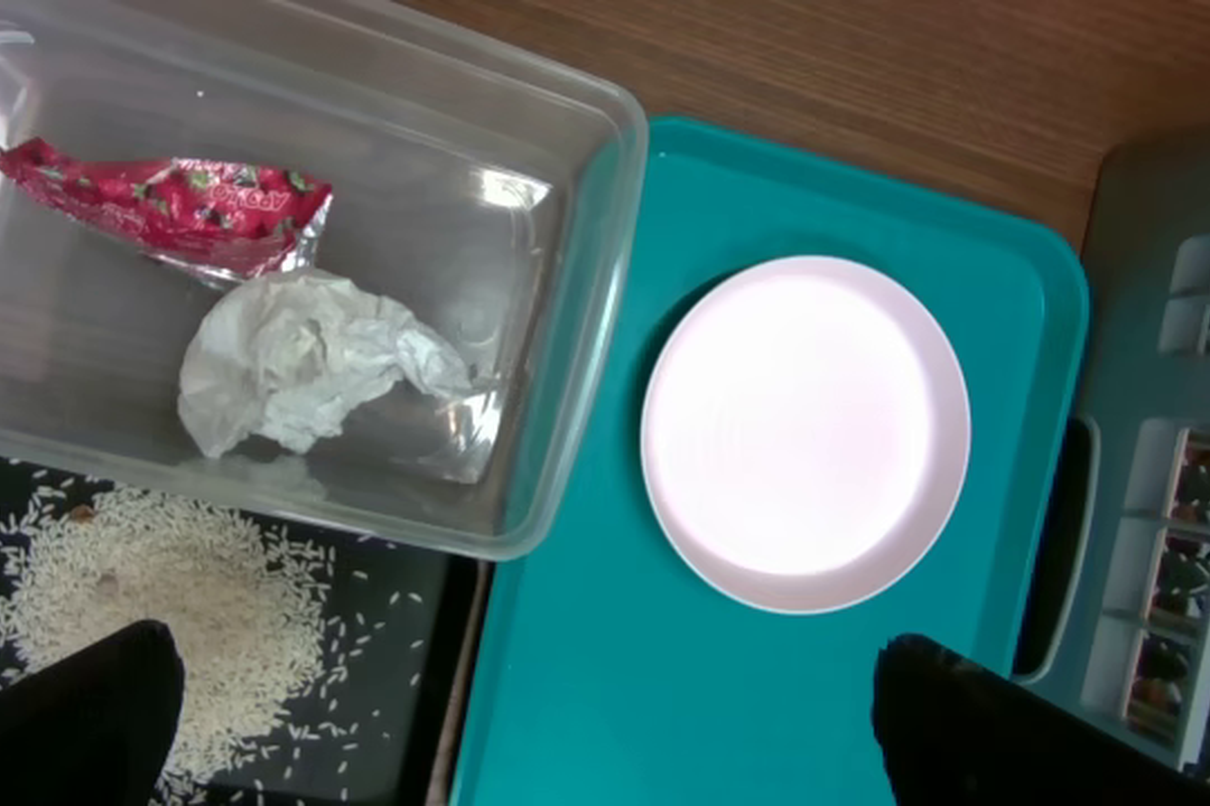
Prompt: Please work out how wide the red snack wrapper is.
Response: approx. 4.2 centimeters

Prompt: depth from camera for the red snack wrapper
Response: approx. 32.6 centimeters

